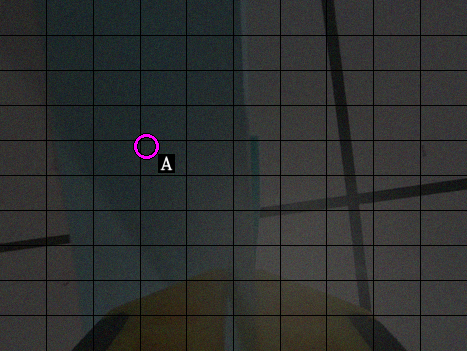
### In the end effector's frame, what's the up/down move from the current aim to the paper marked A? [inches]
1.4 up

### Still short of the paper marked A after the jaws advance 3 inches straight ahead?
no

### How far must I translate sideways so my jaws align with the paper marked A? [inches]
1.3 to the left

